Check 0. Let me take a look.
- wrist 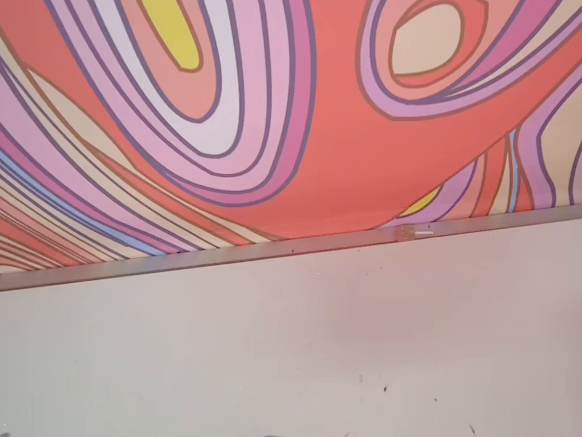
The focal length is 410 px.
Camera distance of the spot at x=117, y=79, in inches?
14.2 in
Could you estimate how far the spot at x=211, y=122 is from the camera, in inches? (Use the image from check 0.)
14.9 in
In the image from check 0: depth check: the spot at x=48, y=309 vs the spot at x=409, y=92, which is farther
the spot at x=48, y=309
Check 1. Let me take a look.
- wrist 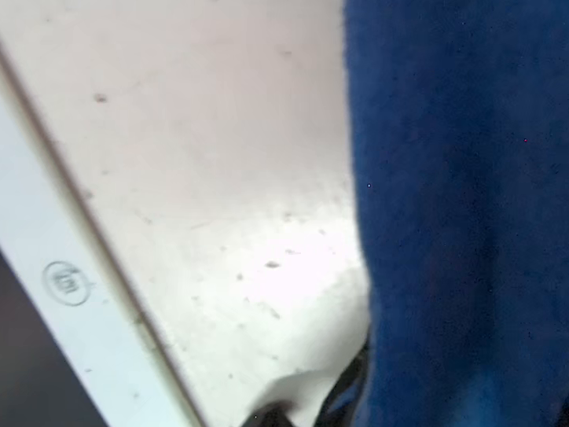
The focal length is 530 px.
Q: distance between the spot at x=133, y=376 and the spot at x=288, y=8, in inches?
4.6 in
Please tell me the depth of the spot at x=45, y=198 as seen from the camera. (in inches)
6.5 in
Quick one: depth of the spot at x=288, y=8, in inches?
4.6 in
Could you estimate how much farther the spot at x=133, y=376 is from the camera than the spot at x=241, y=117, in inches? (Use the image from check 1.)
2.0 in
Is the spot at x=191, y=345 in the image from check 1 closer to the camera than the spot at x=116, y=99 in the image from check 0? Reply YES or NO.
YES
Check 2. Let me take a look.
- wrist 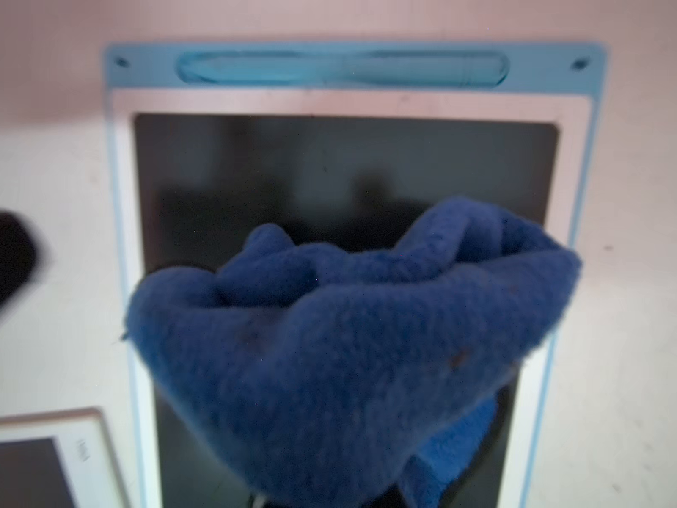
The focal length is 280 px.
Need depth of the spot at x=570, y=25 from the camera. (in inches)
4.0 in
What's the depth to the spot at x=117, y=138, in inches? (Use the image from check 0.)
15.6 in
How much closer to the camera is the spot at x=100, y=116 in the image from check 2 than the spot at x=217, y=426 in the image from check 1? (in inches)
2.1 in
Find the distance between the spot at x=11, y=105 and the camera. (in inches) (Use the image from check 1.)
6.1 in
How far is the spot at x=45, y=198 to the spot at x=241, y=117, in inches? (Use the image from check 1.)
2.5 in
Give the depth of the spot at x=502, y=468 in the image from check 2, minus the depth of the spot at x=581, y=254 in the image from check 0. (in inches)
-9.4 in
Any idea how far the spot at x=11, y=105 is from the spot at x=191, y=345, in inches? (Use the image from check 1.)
3.0 in
